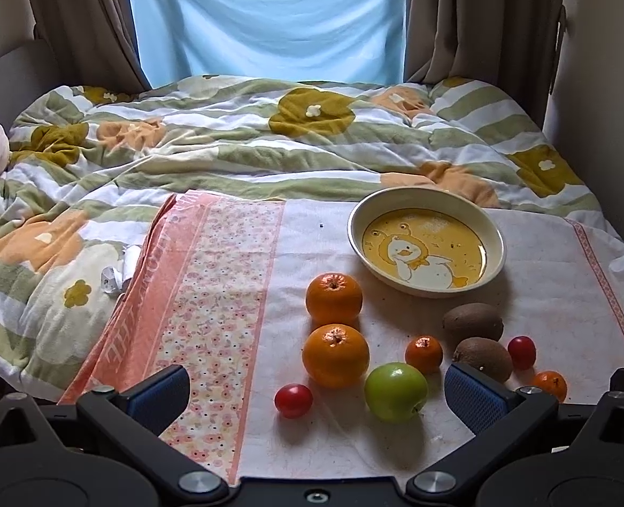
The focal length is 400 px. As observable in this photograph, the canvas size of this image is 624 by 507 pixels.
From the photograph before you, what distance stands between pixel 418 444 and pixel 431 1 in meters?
1.385

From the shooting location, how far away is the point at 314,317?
1.336 ft

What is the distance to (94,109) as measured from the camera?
1258 millimetres

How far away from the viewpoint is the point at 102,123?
112.5 centimetres

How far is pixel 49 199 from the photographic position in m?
0.914

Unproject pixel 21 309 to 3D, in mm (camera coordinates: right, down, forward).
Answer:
(-624, 110, 682)

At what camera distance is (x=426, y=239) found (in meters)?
0.507

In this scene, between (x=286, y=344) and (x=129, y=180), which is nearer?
(x=286, y=344)

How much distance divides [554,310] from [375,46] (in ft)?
4.743

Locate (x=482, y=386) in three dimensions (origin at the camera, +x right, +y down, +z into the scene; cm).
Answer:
(5.2, 4.0, 10.9)

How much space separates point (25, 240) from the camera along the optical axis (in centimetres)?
77.3

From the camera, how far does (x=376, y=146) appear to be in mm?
1007

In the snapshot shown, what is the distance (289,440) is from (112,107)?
55.17 inches

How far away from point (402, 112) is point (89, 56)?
51.56 inches

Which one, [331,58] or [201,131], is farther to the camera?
[331,58]

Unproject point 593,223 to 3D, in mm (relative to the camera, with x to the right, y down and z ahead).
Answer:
(639, -79, 742)

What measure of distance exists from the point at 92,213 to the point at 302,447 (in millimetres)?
863

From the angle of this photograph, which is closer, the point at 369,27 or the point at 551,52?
the point at 551,52

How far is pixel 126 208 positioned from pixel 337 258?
0.676 metres

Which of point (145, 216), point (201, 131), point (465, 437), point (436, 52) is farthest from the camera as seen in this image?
point (436, 52)

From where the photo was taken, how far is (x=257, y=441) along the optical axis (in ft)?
1.064

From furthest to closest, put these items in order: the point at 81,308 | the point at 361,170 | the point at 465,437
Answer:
1. the point at 361,170
2. the point at 81,308
3. the point at 465,437

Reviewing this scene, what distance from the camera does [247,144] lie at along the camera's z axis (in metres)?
1.064
